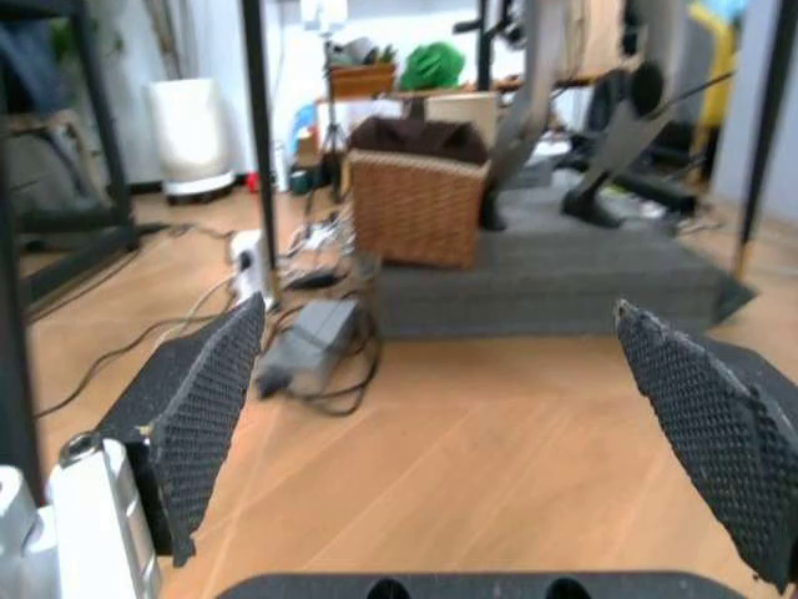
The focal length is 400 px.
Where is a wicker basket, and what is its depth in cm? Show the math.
Pixel: (417, 202)
Endpoints: (354, 201), (478, 218)
Apparent size = √((478 − 354)² + (218 − 201)²) = 125 px
Real size ≈ 29.0 cm
Distance from the camera = focal length × real size / apparent size = 400 × 29.0 / 125 = 92.8 cm
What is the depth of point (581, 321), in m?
0.925
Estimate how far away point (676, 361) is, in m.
0.095
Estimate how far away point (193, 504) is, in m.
0.083
